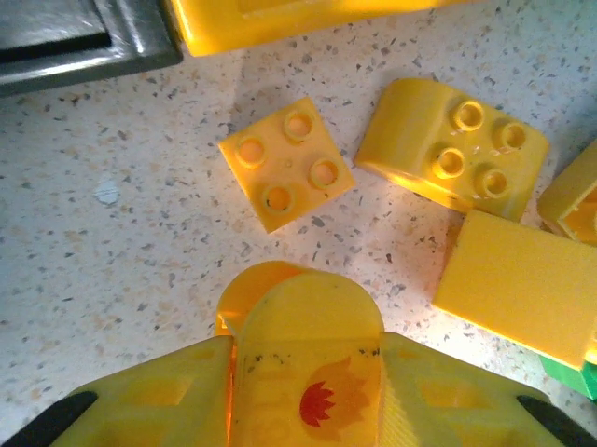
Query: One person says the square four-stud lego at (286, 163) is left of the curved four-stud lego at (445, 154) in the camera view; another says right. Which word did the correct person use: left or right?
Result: left
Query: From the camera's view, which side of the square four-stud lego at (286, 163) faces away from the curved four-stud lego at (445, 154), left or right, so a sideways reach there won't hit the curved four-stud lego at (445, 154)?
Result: left
